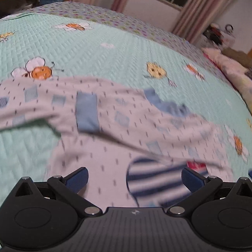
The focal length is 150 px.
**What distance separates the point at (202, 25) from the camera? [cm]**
159.4 cm.

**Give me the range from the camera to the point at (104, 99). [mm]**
242 mm.

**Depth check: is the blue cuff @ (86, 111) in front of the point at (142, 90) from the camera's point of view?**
Yes.

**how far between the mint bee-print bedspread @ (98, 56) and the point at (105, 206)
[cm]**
35.7 cm.

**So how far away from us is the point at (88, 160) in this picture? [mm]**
174 mm.

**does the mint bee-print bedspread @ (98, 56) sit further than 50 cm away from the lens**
No.

